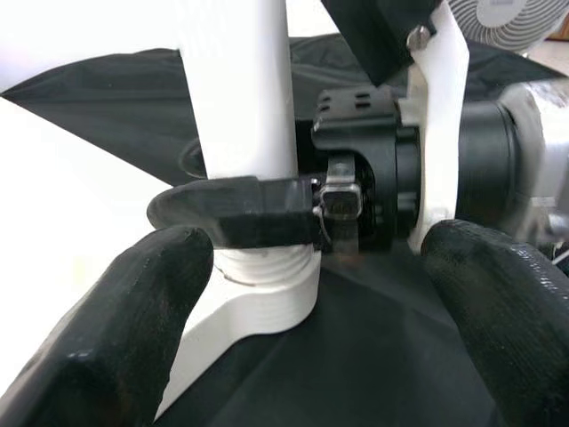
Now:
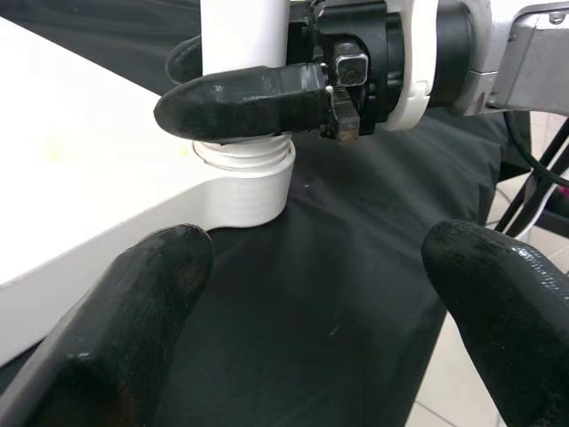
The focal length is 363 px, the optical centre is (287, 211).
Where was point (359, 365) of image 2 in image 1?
out of view
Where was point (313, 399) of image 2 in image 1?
out of view
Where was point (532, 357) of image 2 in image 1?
on the gripper
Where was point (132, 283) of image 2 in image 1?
on the gripper
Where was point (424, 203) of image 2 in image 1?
hidden
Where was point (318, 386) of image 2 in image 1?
out of view
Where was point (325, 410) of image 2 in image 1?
out of view
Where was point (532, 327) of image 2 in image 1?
on the gripper
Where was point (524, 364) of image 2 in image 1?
on the gripper
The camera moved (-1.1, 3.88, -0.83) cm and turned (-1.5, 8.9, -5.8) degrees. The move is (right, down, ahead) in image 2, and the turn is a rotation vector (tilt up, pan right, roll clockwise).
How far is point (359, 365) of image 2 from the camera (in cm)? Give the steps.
Same point in image 1: out of view, so can't triangulate
Depth by eye ~ 17.9 cm
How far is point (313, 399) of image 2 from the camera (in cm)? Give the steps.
Same point in image 1: out of view, so can't triangulate
Depth by eye ~ 16.2 cm
